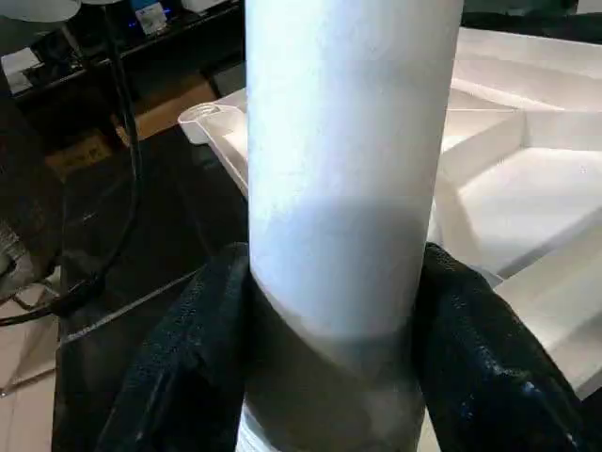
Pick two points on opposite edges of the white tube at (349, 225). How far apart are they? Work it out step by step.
Actual size ≈ 3.7 cm
Edges: (251, 225), (426, 226)
Size in the image = sqrt((426 - 251)^2 + (226 - 225)^2) = 175 px
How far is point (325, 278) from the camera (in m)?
0.071
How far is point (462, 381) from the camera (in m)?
0.068
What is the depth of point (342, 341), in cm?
7.4
